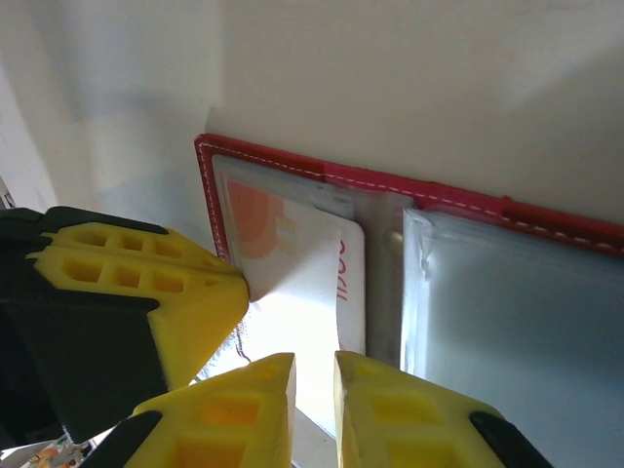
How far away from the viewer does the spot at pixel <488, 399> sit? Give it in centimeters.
8.7 centimeters
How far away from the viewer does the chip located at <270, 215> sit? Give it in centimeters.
11.1 centimeters
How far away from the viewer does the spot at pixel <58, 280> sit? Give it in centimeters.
10.2 centimeters
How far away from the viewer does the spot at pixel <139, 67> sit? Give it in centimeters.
14.0 centimeters
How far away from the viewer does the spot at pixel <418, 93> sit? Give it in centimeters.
7.3 centimeters
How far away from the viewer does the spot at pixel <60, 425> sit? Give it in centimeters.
12.2 centimeters
